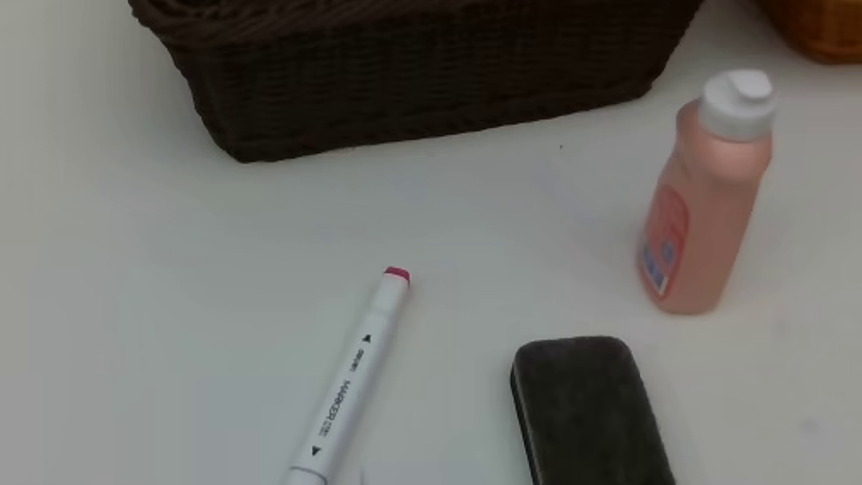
Input: Give me the range from the camera to the marker.
A) 7 cm B) 24 cm C) 45 cm D) 13 cm
Output: C
Input: is the pink bottle over 5 cm wide
A) Yes B) No
Output: B
Input: Checking: how far is the pink bottle from my camera right now?
A) 43 cm B) 24 cm
Output: A
